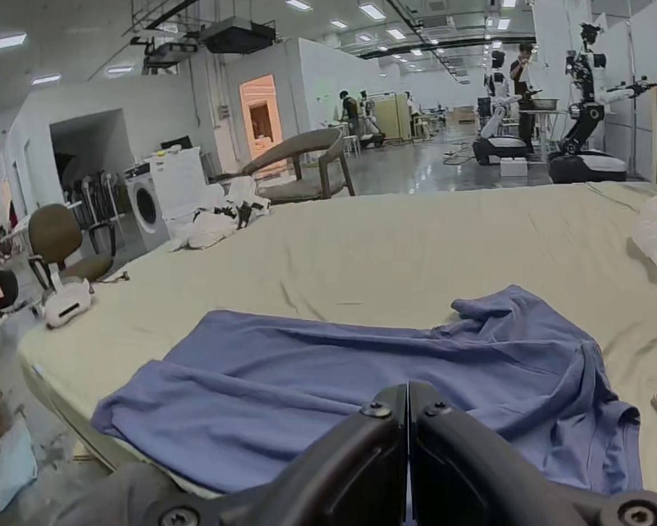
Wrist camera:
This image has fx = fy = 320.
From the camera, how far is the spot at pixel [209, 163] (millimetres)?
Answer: 7687 mm.
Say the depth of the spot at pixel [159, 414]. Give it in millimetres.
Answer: 390 mm.
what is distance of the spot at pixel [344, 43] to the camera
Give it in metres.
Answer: 7.01 m from the camera.
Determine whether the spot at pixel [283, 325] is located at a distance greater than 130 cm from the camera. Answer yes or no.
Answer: no
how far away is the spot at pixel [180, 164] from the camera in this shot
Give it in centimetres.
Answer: Roughly 273 cm from the viewpoint.
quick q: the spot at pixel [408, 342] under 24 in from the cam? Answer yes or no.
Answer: yes
